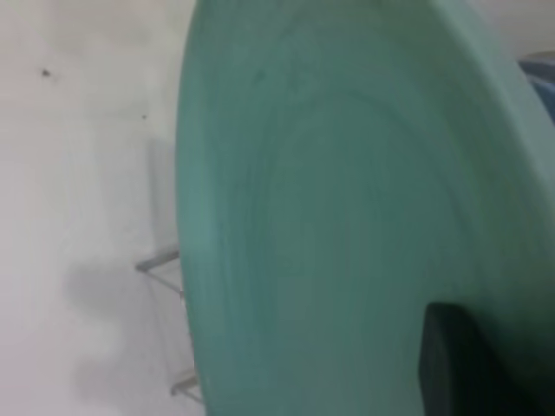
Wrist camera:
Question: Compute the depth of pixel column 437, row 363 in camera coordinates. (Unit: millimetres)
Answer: 110 mm

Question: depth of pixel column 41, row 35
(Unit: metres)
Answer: 0.347 m

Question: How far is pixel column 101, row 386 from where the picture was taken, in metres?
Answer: 0.337 m

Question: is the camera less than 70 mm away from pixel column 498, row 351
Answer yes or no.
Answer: No

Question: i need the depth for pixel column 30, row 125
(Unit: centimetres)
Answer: 33.8 cm

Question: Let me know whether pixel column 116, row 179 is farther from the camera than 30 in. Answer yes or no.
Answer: No

